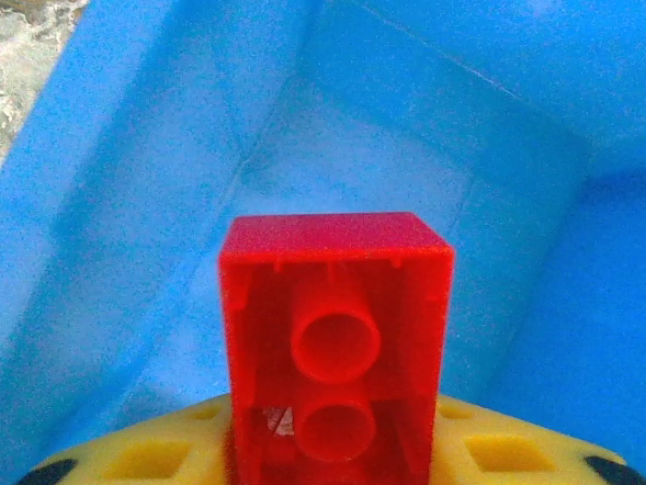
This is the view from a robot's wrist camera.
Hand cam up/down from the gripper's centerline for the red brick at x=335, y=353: Up.
